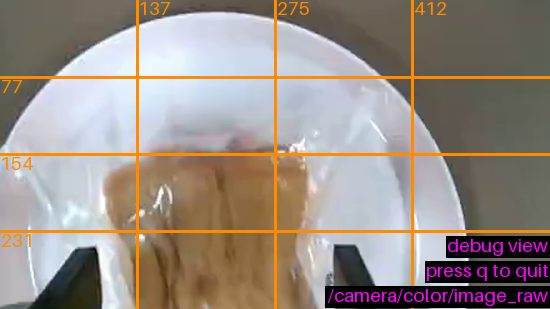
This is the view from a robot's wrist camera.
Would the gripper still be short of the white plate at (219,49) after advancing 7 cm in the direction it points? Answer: no
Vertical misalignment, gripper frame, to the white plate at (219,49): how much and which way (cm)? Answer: In the tool frame, the up-or-down offset from the tool line to the white plate at (219,49) is 6.4 cm up.
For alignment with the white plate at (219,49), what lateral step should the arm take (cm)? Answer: The sideways correction needed to align the end effector with the white plate at (219,49) is 0.2 cm left.
